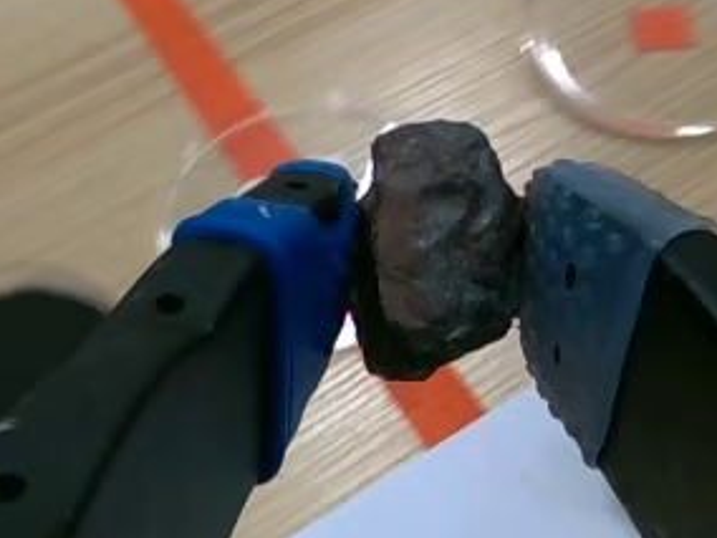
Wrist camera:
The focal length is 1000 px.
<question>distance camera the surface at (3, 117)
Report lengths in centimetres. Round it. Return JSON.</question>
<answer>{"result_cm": 33}</answer>
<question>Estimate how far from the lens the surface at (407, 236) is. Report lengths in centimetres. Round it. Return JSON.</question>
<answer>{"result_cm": 14}</answer>
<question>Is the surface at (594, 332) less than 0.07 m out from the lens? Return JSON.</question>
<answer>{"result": false}</answer>
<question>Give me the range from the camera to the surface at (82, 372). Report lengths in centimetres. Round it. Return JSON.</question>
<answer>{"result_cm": 9}</answer>
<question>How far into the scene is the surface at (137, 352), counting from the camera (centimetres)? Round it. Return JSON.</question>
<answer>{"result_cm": 9}</answer>
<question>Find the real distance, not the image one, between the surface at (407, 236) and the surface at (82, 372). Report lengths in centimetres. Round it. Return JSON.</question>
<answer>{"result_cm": 6}</answer>
